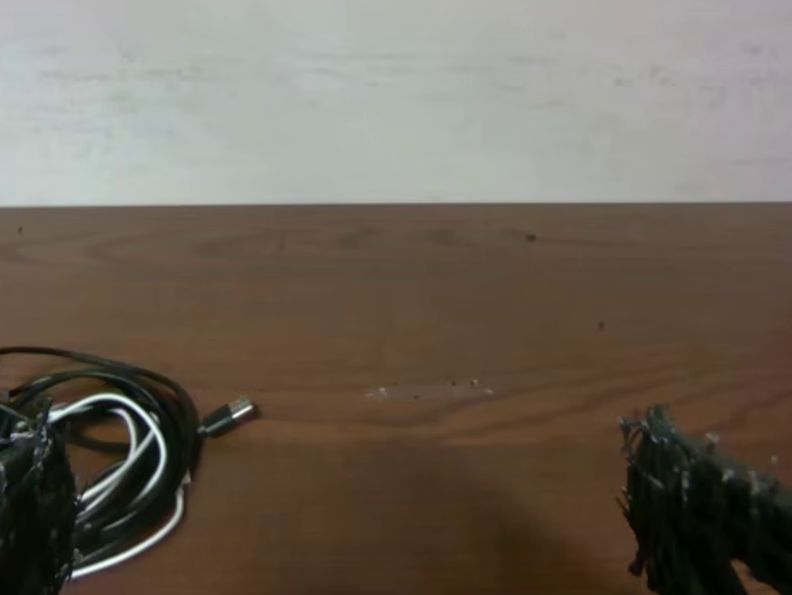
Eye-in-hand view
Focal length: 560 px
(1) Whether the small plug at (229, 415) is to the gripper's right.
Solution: no
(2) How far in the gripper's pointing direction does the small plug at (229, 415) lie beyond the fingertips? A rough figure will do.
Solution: 0.19 metres
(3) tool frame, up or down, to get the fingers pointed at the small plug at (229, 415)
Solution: down
